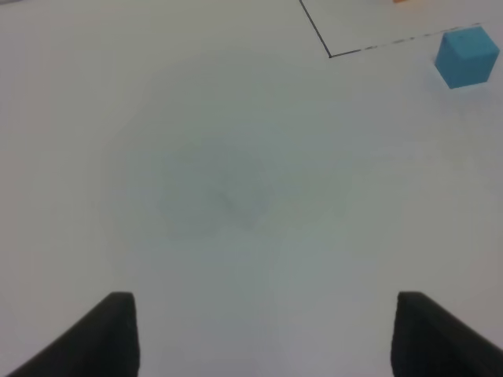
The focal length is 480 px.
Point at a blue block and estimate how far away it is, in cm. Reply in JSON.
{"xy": [468, 54], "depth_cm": 44.7}
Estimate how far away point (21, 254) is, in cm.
39.0
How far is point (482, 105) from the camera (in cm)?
45.4
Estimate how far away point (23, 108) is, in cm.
48.6
